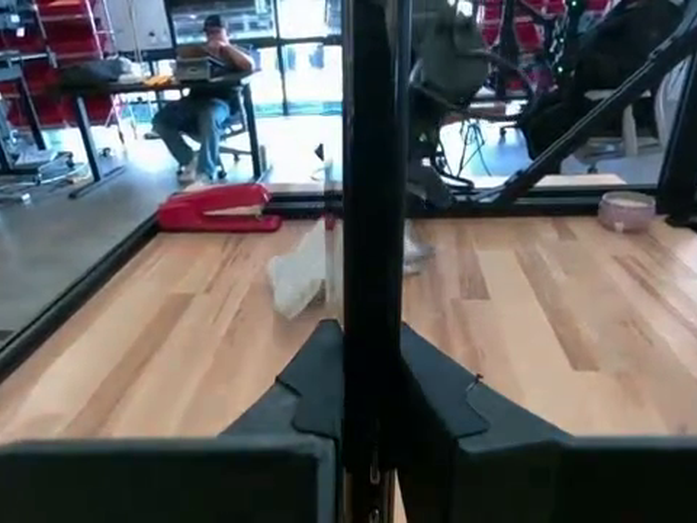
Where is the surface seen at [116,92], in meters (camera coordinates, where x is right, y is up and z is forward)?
(-1.564, 1.141, 3.082)

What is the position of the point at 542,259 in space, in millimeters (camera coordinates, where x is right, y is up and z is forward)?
(230, 2, 571)

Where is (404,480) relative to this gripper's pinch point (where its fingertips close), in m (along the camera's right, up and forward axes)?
(0.006, -0.020, -0.023)

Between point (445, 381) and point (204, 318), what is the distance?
444 millimetres

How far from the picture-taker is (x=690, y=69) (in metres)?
0.589

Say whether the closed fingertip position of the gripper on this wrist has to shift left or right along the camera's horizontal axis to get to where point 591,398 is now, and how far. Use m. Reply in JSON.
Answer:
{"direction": "right", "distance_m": 0.180}

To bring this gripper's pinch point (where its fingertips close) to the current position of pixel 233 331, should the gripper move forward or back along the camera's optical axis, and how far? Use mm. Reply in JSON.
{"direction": "forward", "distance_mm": 352}

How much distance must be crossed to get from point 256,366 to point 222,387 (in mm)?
35

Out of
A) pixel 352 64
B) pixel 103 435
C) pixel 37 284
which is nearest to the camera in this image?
pixel 352 64

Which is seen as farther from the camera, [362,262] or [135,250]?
[135,250]

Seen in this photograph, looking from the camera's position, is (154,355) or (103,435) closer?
(103,435)

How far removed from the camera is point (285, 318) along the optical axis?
0.477m

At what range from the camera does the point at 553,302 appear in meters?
0.489

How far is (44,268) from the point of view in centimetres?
239.4

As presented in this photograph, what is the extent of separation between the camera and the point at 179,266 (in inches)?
23.50

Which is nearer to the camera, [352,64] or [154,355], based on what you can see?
[352,64]

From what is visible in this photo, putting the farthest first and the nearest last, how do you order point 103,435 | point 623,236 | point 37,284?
point 37,284
point 623,236
point 103,435

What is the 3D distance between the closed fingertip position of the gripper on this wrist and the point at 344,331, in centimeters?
2.7

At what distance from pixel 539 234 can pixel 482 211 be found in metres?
0.091

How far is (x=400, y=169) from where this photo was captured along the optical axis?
0.256ft

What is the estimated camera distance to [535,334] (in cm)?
44.3

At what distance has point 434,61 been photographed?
0.455 metres

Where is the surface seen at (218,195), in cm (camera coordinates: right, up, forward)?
(-19.6, 9.9, 69.6)

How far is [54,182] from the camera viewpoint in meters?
3.443

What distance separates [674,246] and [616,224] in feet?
0.232

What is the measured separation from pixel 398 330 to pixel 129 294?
0.525 meters

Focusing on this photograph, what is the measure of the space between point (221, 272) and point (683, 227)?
59.1 centimetres
